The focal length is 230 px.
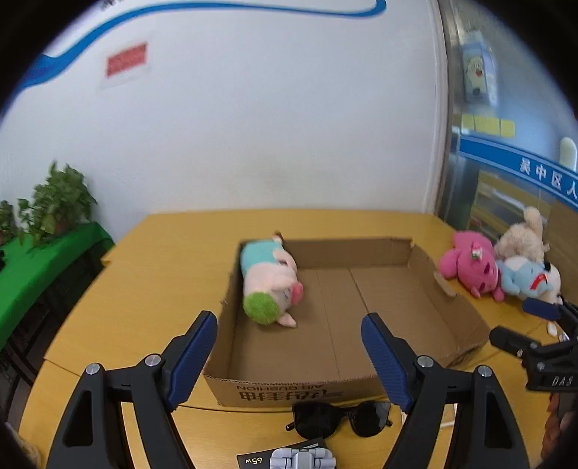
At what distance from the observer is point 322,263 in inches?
20.88

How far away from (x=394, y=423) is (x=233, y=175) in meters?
0.917

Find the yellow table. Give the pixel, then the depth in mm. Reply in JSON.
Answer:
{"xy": [150, 276], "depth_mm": 502}

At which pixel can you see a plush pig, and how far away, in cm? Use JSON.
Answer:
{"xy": [272, 287], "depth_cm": 34.5}

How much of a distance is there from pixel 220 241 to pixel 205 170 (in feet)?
1.186

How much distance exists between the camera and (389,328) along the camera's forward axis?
373 mm

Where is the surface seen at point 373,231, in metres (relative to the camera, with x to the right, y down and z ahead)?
(0.297, -0.012, 0.770)

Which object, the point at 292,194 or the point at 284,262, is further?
the point at 292,194

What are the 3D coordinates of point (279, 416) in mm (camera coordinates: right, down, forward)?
(-13, 242, 234)

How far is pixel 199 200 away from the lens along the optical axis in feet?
2.990

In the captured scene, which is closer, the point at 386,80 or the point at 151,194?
the point at 386,80

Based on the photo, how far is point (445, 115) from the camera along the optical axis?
2.583 ft

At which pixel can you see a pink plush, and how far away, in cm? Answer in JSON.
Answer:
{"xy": [469, 269], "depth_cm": 44.3}

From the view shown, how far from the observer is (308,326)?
38.2cm

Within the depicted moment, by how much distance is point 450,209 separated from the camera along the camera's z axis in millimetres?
947

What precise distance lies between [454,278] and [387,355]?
617mm

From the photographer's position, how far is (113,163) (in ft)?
2.556

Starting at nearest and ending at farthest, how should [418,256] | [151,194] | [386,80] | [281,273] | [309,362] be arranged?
[309,362]
[281,273]
[418,256]
[386,80]
[151,194]

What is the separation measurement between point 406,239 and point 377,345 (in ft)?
1.678

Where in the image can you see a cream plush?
(522, 243)

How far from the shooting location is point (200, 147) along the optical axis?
0.814 m

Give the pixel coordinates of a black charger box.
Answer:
(255, 463)

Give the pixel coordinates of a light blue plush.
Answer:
(525, 278)
